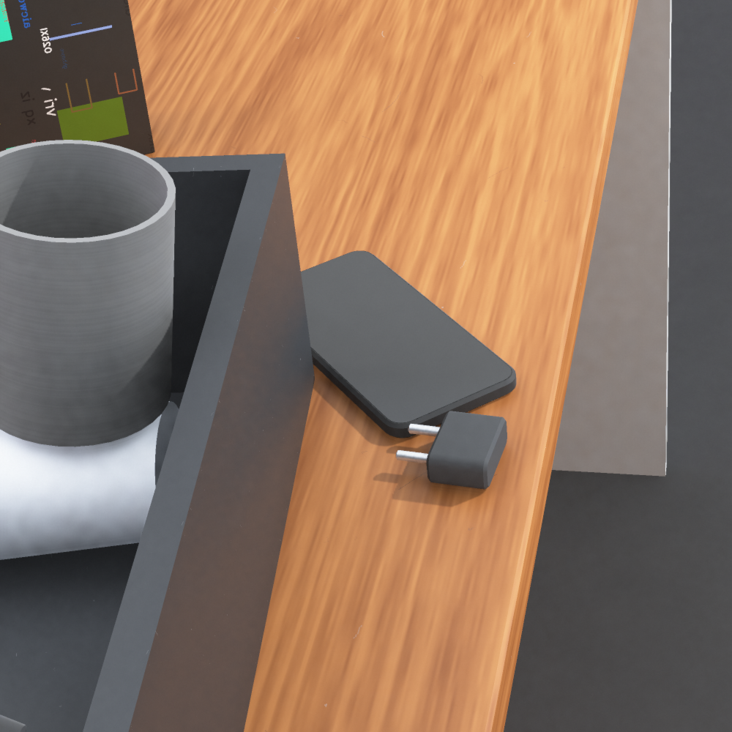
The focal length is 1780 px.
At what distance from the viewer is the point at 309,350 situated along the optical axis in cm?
81.9

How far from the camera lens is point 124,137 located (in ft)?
3.339

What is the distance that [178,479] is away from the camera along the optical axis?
0.589 m

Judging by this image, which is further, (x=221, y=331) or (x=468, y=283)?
(x=468, y=283)

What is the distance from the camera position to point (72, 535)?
70.3 centimetres

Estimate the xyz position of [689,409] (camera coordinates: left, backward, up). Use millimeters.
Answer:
(-320, -1765, -43)

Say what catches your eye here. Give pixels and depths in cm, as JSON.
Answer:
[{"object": "charger", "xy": [461, 449], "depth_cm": 75.7}]

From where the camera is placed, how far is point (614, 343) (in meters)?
1.608

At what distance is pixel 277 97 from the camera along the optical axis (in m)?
1.072

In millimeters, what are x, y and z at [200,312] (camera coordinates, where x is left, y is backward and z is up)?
(74, -802, 24)

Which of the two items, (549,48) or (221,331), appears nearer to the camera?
(221,331)

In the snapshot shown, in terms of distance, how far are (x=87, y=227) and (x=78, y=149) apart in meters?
0.035

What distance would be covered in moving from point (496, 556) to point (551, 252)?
23.0cm

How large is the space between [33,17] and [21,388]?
1.172 ft

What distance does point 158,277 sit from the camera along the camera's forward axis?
0.664 meters

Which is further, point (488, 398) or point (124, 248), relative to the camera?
point (488, 398)

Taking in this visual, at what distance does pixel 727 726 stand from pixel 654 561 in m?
0.202

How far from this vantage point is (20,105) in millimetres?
988
